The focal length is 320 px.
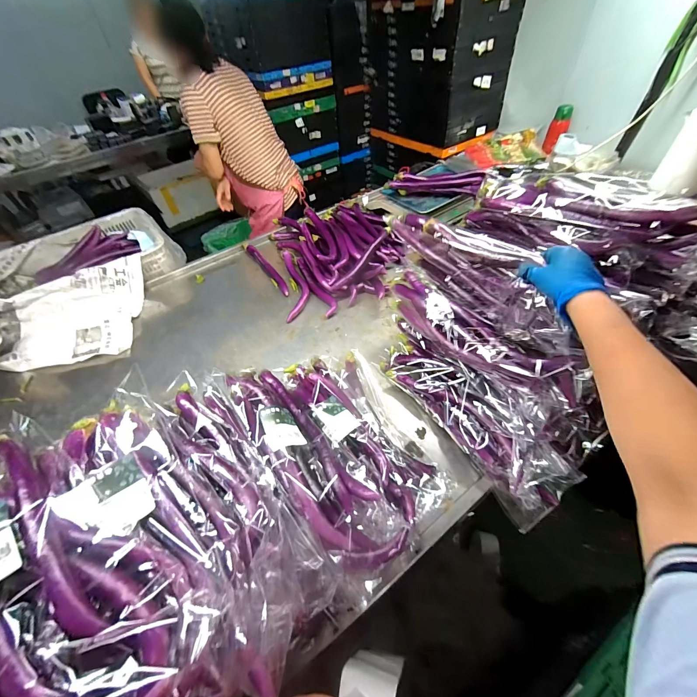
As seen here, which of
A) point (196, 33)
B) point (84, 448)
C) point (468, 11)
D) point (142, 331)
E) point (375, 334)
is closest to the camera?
point (84, 448)

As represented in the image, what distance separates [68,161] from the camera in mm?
2010

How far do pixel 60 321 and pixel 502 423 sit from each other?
1.147m

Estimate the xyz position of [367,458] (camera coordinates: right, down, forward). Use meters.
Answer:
(0.031, 0.182, 0.524)

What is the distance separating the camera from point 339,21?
1484 mm

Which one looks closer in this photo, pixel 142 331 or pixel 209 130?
pixel 142 331

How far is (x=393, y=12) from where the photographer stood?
1.421 metres

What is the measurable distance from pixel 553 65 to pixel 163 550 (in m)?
2.128

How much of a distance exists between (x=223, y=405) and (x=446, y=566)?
1.081 meters

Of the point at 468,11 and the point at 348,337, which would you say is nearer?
the point at 348,337

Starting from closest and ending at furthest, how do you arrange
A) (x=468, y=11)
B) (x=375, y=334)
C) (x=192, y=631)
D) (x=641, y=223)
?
1. (x=192, y=631)
2. (x=641, y=223)
3. (x=375, y=334)
4. (x=468, y=11)

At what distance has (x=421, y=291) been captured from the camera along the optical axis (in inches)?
25.56

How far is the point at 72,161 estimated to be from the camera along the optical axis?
6.573 ft

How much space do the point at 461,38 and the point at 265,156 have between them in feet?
3.051

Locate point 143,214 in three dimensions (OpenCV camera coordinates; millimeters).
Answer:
(-742, -484, 1152)

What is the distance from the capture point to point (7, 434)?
0.405 metres

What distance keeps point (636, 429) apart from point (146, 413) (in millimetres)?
589

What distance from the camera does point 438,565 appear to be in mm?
1145

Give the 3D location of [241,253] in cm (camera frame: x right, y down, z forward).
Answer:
(-38.1, -33.8, 113.0)

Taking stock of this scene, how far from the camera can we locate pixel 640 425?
0.271 meters

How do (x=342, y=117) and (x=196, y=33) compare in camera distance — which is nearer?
(x=196, y=33)

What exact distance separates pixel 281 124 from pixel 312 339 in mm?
1362

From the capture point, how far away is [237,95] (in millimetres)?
1166
